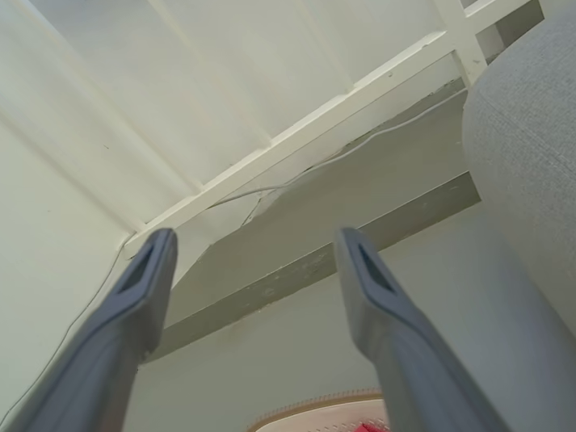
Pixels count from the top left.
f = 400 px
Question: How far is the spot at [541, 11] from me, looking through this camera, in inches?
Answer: I'd estimate 31.4 inches.

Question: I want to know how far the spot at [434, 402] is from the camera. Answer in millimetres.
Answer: That's 65 millimetres.

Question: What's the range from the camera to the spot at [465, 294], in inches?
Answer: Maybe 23.8 inches.

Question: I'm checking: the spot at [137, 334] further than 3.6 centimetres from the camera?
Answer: yes

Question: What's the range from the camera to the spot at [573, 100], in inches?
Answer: Roughly 11.7 inches from the viewpoint.

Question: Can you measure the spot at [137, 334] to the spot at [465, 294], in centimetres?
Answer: About 60.4 centimetres, straight-line.

